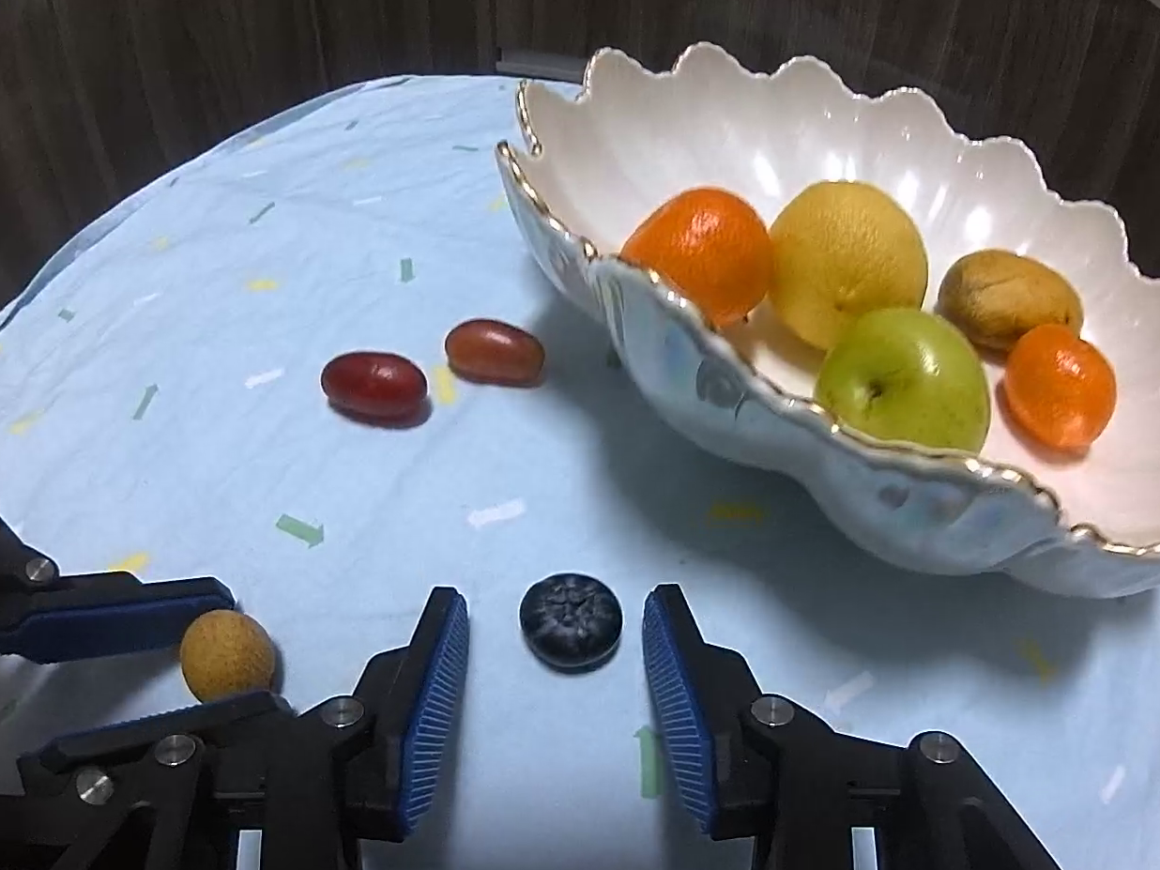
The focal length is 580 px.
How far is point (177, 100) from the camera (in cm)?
60.5
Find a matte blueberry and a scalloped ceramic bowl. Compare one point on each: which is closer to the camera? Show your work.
Matte blueberry: pixel (572, 621), depth ≈ 11.7 cm
Scalloped ceramic bowl: pixel (902, 518), depth ≈ 8.7 cm
Comparison: 8.7 < 11.7
Answer: scalloped ceramic bowl
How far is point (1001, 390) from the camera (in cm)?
16.7
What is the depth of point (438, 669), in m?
0.096
